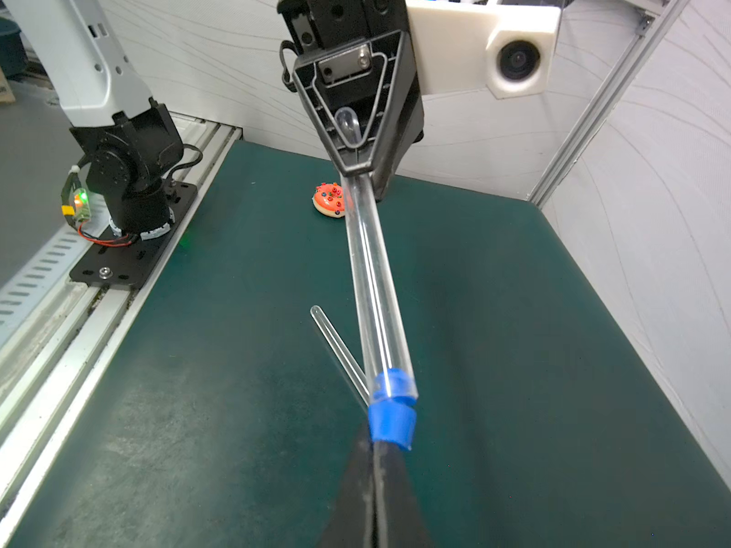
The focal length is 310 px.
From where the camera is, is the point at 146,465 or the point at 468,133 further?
the point at 468,133

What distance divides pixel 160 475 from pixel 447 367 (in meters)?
0.318

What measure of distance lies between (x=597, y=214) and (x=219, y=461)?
2.441 feet

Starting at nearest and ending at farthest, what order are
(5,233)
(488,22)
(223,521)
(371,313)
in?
(371,313) → (488,22) → (223,521) → (5,233)

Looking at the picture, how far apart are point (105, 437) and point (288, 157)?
0.535m

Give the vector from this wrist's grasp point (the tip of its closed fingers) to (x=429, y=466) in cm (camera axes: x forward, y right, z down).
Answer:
(22.4, 6.5, 13.7)

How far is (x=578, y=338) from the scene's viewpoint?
1.667 feet

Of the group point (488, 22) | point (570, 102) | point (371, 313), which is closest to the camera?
point (371, 313)

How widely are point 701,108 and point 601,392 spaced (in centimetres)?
43.9

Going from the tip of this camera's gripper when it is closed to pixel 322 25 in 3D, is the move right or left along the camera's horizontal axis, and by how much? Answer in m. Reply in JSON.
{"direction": "left", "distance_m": 0.026}

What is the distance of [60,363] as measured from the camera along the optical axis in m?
0.301

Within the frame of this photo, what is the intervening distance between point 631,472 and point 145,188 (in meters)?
0.659

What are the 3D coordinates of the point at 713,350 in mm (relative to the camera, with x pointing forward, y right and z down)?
(423, 485, 100)

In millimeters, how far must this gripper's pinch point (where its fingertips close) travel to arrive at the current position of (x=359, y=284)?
60

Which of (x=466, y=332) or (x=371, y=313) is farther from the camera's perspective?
(x=466, y=332)

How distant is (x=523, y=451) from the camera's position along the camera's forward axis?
1.169 feet

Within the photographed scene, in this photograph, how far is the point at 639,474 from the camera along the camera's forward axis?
1.226ft

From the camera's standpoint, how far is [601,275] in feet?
1.963

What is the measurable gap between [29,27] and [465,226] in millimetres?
646

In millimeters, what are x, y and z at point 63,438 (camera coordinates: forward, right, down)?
(263, -253, 128)

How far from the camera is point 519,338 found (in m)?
0.475

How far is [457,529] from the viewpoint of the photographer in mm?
290

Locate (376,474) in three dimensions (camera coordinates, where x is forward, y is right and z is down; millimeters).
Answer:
(73, 3, 44)

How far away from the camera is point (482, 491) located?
0.317 m

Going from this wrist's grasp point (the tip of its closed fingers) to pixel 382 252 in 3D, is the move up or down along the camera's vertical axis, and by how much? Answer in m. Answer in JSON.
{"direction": "up", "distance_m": 0.058}

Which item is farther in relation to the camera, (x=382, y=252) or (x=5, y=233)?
(x=5, y=233)

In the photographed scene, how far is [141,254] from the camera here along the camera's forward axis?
0.393m
